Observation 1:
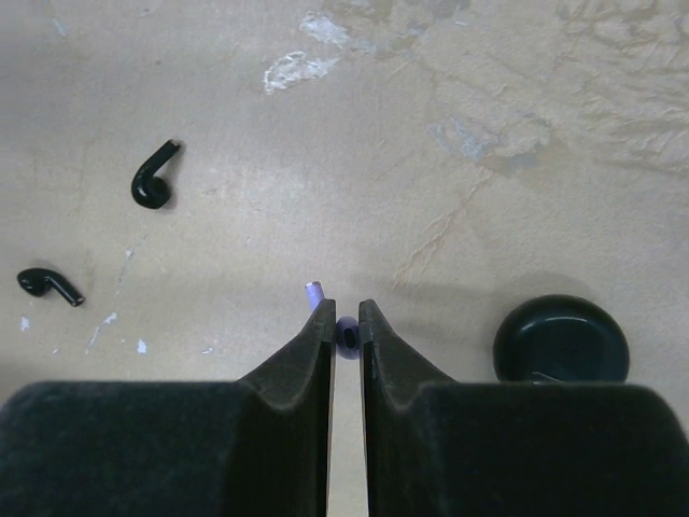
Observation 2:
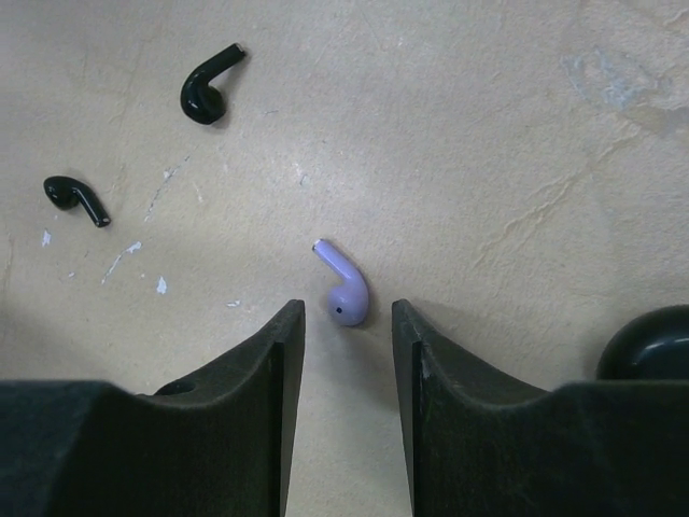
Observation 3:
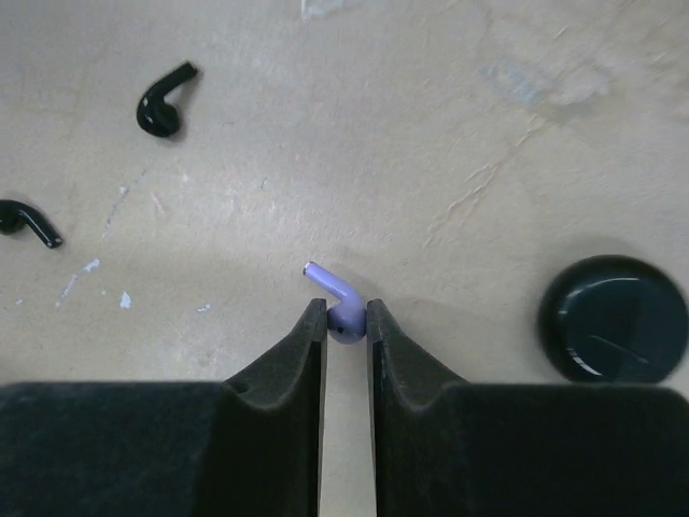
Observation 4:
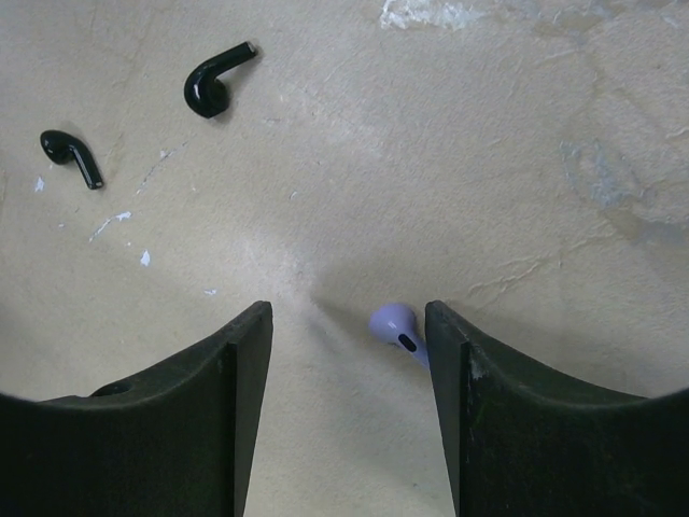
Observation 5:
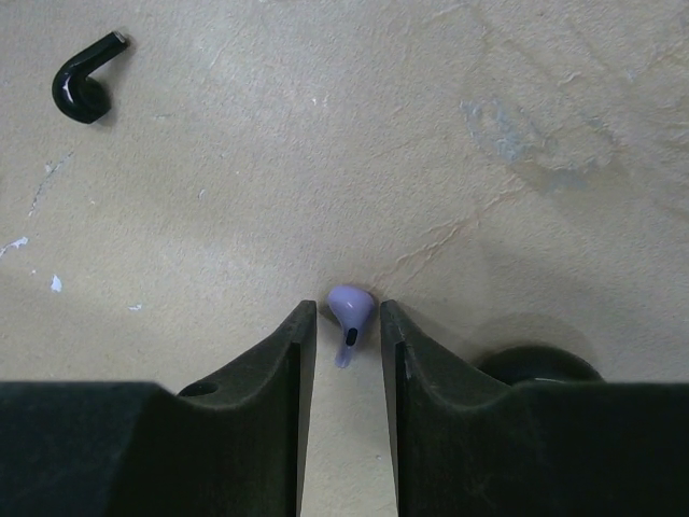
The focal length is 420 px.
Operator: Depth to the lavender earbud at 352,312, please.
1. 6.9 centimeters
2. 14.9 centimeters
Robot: 2.
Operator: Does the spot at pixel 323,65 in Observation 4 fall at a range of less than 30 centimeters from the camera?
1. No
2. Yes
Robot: 2.
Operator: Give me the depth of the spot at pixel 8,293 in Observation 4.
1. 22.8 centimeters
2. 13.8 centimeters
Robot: 1.
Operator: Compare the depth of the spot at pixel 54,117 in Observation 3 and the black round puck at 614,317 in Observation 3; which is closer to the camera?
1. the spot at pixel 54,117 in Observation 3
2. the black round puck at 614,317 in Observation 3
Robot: 2.
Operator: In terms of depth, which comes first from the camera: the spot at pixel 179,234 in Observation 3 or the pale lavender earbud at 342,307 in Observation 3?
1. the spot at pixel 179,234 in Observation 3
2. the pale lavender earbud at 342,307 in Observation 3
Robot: 2.
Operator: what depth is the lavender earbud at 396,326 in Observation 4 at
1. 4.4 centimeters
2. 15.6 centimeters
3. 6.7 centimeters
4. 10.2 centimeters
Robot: 2.
